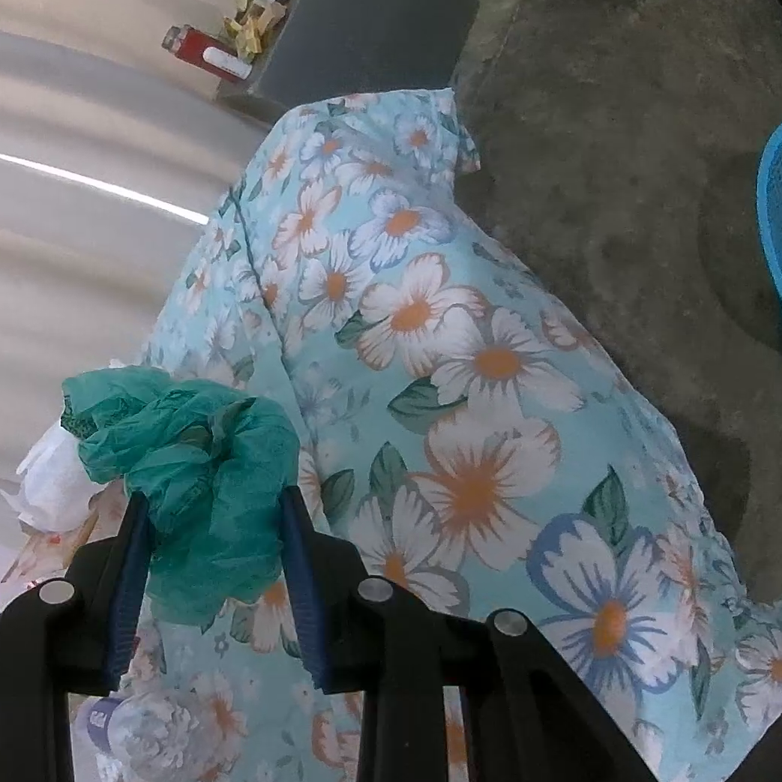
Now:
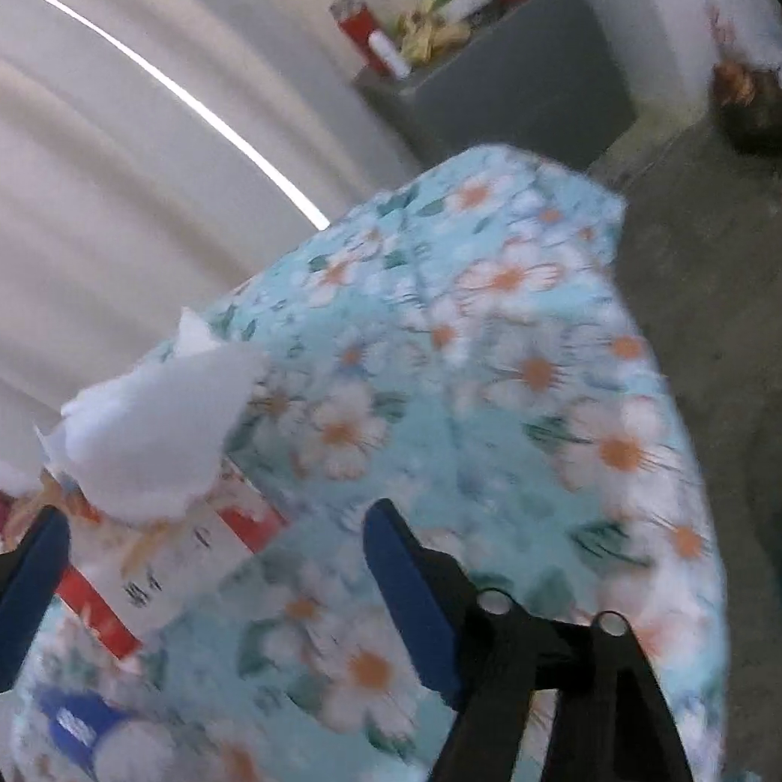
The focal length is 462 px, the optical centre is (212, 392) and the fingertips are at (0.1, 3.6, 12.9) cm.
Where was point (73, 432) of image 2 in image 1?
[28, 484]
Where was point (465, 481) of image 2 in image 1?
[304, 403]
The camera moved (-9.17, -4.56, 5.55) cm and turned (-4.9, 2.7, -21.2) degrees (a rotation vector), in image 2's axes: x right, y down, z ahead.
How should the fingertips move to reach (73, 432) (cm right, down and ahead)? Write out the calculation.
Same point in image 1: (28, 484)
Lens distortion: too large to triangulate
Depth: about 28.4 cm
Right of the camera: about -8.9 cm
Down from the camera: about 2.5 cm
From the fingertips = (right, down, depth) - fingertips = (-8.9, 2.5, 28.4) - (0.1, 3.6, 12.9) = (-9.0, -1.1, 15.5) cm
Is that point where the fingertips would close? no
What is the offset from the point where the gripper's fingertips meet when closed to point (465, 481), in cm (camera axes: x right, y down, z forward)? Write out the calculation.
Same point in image 1: (304, 403)
Lens distortion: too large to triangulate
Depth: about 20.9 cm
Right of the camera: about 13.0 cm
Down from the camera: about 4.6 cm
From the fingertips = (right, down, depth) - fingertips = (13.0, 4.6, 20.9) - (0.1, 3.6, 12.9) = (12.9, 1.0, 8.0) cm
Is that point where the fingertips would close? no
